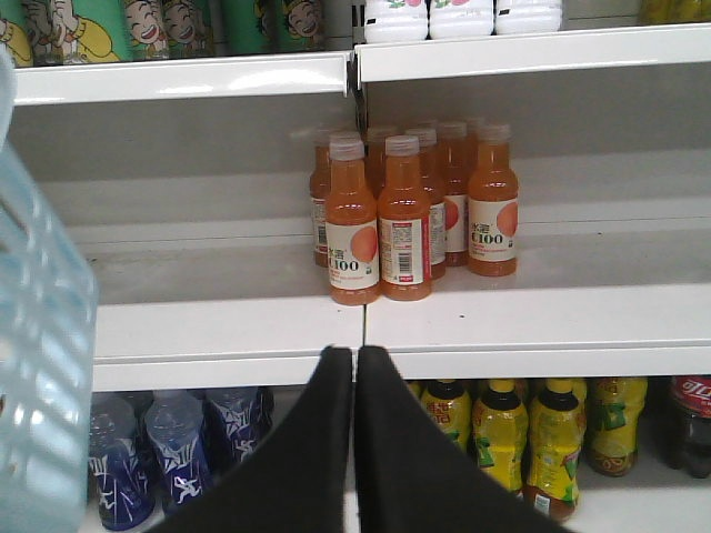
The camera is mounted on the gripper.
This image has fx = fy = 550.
Input: Estimate how far from the lens the red label near (694, 393) is. Answer in a sentence.
Output: I'd estimate 72.7 cm.
Input: Give the 3D distance separating the point at (390, 282) and the red label near (694, 393). Tell me briefly.
Output: Somewhere around 43.4 cm.
Input: Is the point at (133, 482) less than 110 cm out from the lens?
Output: yes
